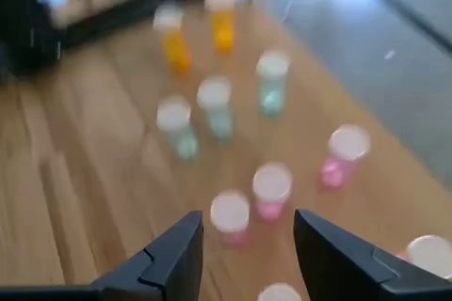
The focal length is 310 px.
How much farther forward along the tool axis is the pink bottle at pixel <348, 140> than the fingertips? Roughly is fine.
12 centimeters
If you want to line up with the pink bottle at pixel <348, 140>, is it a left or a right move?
right
